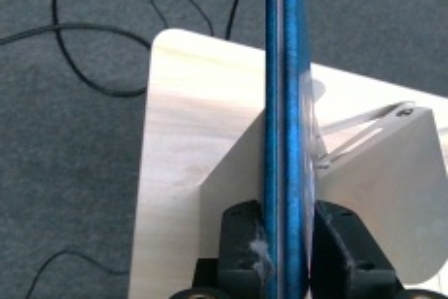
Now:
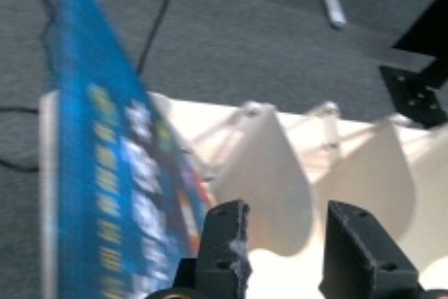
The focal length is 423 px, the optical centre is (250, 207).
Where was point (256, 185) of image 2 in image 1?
[381, 184]
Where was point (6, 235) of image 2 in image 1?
[86, 157]
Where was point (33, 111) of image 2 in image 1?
[126, 34]
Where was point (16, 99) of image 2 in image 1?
[109, 19]
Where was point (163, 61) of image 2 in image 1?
out of view
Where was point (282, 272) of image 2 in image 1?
hidden
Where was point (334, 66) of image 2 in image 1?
[445, 24]
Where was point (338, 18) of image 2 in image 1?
out of view
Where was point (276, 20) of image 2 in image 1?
out of view
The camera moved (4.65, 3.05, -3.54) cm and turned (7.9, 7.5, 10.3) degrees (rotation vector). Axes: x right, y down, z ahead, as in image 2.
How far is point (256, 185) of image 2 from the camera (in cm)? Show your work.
Match in image 1: (381, 184)
Lens distortion: small
Corrected for the turn = (381, 184) rotated by (-7.9, -7.5, -10.3) degrees = (322, 225)
Disparity in x = 322 - 256 = 66 px
Pixels from centre = 322 - 250 = 72 px
Depth = (focal length * move right - pixels from centre * move ahead) / disparity = (423 * 4.65 - 72 * (-3.54)) / 66 = (1966.95 - (-254.88)) / 66 = 2221.83 / 66 = 33.7 cm
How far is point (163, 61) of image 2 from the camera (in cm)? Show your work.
Match in image 1: out of view, so can't triangulate
Depth by eye ≈ 135.2 cm
